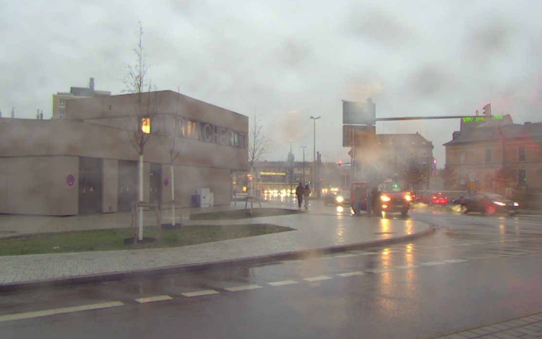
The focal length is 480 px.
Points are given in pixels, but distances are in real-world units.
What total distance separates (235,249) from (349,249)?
255 centimetres

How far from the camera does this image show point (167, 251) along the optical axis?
32.6 feet

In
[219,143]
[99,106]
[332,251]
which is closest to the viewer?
[332,251]

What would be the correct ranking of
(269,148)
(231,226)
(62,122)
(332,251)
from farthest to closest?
(269,148)
(62,122)
(231,226)
(332,251)

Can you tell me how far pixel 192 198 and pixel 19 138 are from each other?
12.7 metres

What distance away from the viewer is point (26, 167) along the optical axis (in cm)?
2307

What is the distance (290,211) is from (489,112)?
43.7 ft

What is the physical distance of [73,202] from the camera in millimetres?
22932

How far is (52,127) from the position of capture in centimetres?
2258

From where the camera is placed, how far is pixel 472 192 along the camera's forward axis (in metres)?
60.3

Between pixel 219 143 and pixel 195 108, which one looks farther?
pixel 219 143

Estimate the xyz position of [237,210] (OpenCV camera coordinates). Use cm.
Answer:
(-194, 226, 2694)

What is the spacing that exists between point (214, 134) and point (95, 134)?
13.8 metres

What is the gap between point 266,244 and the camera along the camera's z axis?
11198 mm

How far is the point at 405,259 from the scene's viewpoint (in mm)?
9189

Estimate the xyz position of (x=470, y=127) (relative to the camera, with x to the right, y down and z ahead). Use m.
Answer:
(24.36, -4.90, 60.11)

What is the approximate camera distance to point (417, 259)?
943 cm

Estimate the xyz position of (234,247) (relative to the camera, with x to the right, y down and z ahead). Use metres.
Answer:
(-0.81, 1.67, 10.59)

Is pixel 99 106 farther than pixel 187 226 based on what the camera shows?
Yes

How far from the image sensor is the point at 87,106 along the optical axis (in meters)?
33.3

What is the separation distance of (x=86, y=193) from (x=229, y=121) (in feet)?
56.0

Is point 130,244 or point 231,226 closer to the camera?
point 130,244

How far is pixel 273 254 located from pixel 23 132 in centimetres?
1841
